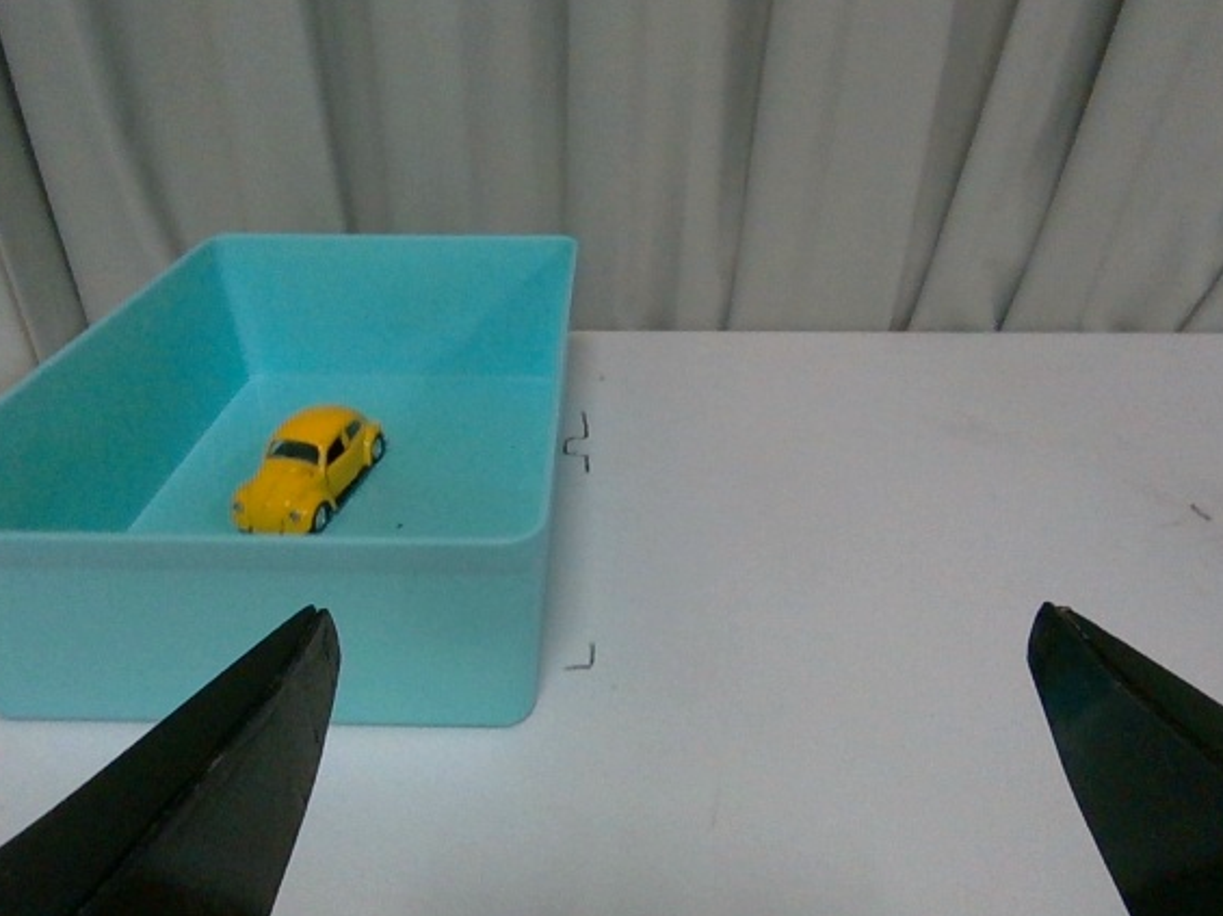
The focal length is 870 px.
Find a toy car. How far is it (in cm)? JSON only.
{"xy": [308, 468], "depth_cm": 43.5}
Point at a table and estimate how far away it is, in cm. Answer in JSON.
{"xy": [897, 553], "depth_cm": 46.6}
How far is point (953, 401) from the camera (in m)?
0.628
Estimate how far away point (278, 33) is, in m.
0.530
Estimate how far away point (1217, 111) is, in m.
0.562
